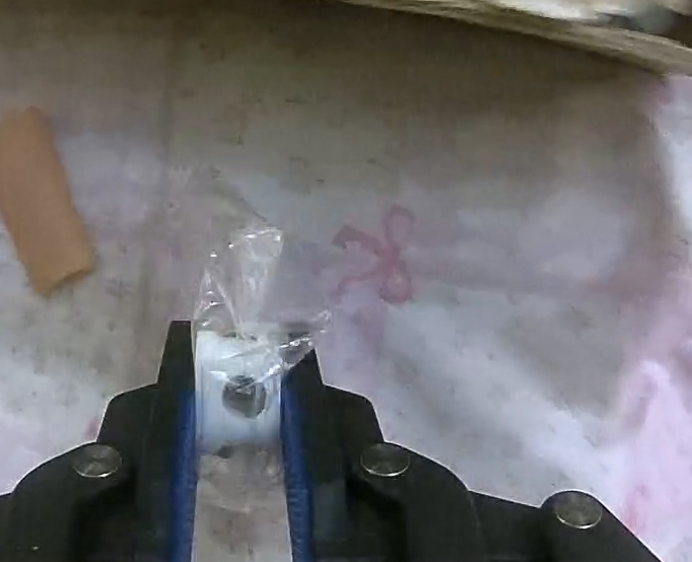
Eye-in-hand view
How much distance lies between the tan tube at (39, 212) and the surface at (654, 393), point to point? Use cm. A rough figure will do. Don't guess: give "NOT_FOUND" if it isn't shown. 17 cm
